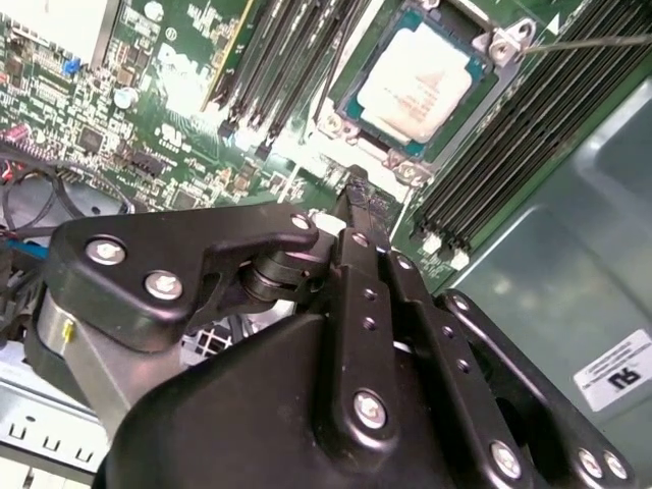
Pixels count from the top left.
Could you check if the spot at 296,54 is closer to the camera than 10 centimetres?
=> no
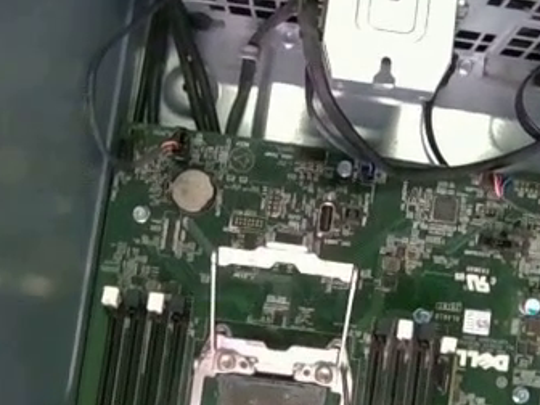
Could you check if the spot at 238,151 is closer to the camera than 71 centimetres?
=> yes
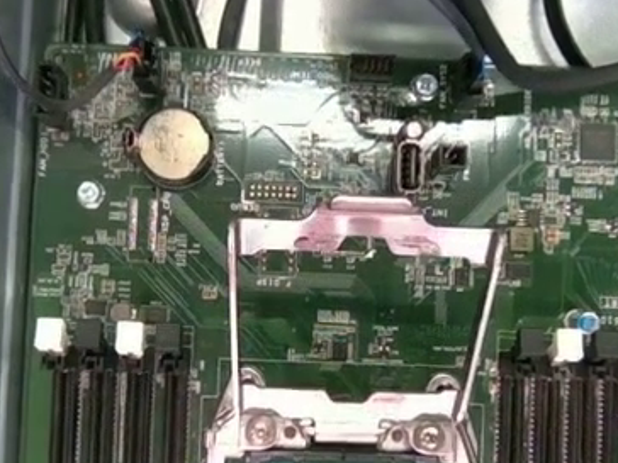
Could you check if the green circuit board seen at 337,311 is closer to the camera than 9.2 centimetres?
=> no
